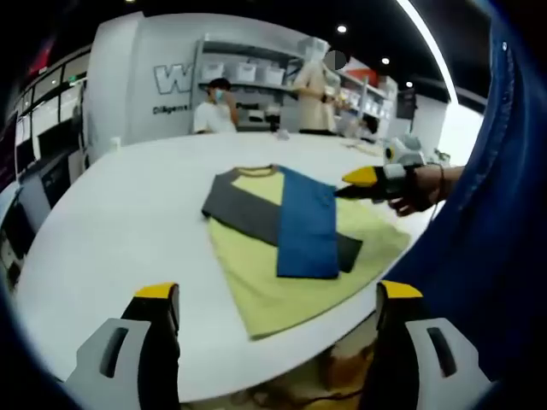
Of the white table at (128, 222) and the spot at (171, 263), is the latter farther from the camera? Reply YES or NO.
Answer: NO
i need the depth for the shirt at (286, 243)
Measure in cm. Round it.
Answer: 28
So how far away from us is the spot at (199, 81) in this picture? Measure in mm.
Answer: 1620
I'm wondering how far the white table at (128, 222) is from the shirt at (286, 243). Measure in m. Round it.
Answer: 0.31
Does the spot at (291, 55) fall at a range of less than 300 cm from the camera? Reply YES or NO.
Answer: YES
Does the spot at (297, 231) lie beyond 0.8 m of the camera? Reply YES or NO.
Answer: NO
